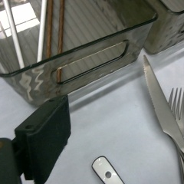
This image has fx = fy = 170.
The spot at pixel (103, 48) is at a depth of 16 cm.
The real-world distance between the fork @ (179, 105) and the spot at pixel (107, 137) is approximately 10 cm.
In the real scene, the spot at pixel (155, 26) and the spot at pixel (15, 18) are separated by 19 cm, point to point.
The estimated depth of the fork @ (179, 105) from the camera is 20 cm.
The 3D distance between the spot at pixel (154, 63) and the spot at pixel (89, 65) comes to 9 cm.
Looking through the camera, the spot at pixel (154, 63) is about 23 cm away.
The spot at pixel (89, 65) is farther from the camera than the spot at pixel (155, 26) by 3 cm.
